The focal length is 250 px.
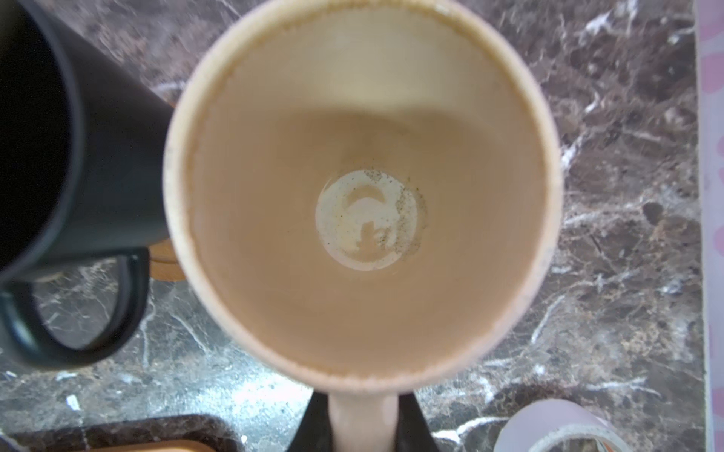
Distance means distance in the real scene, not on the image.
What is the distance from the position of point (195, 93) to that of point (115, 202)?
0.056 m

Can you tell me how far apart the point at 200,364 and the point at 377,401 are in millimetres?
176

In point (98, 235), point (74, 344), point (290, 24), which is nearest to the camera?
point (290, 24)

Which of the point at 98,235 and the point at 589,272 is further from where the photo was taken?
the point at 589,272

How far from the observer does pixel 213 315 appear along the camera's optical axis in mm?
53

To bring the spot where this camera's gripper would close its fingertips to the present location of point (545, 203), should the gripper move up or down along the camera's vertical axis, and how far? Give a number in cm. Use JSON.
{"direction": "up", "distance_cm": 5.5}

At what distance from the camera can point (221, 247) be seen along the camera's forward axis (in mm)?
62

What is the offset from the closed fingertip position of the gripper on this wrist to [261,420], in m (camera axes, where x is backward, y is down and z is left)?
(-0.090, 0.082, 0.071)

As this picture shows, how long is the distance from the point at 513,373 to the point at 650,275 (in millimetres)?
126

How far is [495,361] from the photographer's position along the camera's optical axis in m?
0.190

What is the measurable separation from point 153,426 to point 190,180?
22.1cm

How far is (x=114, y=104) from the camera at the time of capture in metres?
0.079

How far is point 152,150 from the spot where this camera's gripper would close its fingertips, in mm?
110

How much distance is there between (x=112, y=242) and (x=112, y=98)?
4.8 cm

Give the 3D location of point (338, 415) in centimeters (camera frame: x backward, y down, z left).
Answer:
(-6.2, 4.3, 0.5)

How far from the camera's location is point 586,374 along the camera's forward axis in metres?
0.194

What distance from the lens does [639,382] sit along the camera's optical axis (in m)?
0.196

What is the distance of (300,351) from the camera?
56mm

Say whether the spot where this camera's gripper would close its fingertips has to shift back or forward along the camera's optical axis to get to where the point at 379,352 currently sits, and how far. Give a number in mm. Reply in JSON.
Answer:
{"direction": "back", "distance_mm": 34}

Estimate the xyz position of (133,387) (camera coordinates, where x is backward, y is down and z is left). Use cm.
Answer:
(-18.1, 10.7, 16.2)

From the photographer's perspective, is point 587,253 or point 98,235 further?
point 587,253

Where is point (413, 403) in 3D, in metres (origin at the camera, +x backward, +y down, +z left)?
(-0.064, 0.042, -0.013)

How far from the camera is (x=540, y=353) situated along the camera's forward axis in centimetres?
19.2

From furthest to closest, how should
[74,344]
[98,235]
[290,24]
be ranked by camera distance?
[74,344], [98,235], [290,24]

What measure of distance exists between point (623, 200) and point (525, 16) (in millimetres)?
146

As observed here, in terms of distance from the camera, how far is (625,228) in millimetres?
191
